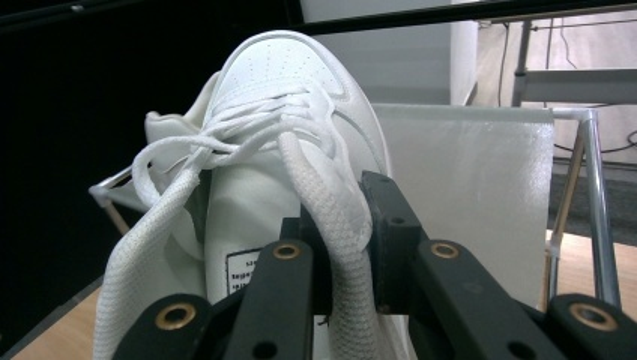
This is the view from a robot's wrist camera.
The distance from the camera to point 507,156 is 28.8 centimeters.
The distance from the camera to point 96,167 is 106.2 centimeters.
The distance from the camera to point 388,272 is 7.8 centimeters.
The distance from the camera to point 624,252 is 38.7 centimeters.
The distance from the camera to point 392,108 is 39.7 centimeters.
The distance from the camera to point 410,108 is 38.7 centimeters.
